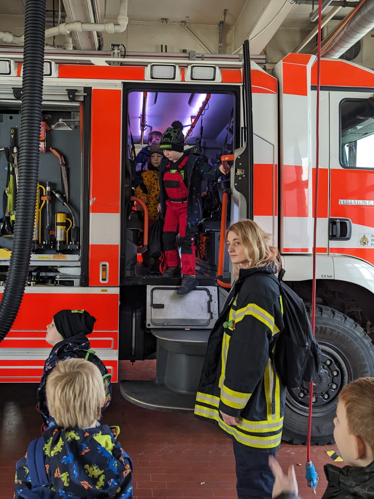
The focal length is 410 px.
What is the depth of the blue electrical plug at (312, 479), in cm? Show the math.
Endpoints: (305, 463), (316, 494)
Real size ≈ 17.7 cm
Apparent size = √((316 - 305)² + (494 - 463)²) = 33 px
Distance = focal length · real size / apparent size = 410 · 17.7 / 33 = 219.9 cm
